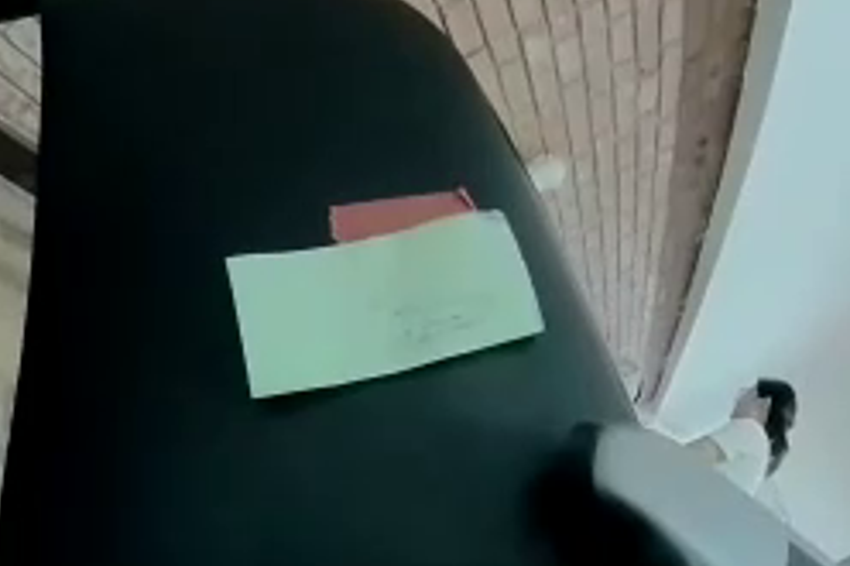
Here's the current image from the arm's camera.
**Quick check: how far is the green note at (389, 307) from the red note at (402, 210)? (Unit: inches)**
About 1.3 in.

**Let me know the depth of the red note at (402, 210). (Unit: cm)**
Around 13.9 cm.

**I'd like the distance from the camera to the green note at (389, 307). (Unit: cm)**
I'd estimate 12.2 cm.

